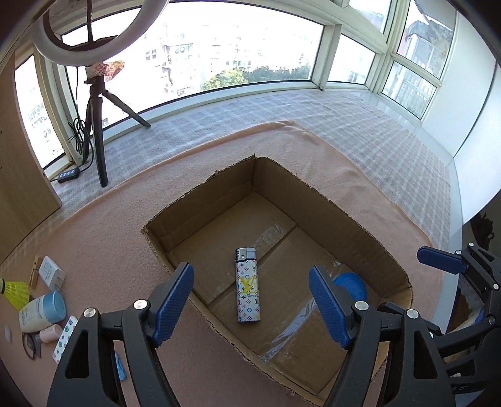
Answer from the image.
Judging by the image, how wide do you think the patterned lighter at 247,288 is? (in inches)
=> Approximately 0.9in
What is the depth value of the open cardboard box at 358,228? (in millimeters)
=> Approximately 185mm
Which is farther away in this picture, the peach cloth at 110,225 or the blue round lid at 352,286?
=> The peach cloth
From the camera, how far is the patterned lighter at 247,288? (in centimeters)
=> Approximately 18.1cm
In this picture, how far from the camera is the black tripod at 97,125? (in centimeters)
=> Approximately 21.3cm
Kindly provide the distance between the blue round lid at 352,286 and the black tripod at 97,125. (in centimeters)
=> Approximately 43.0cm
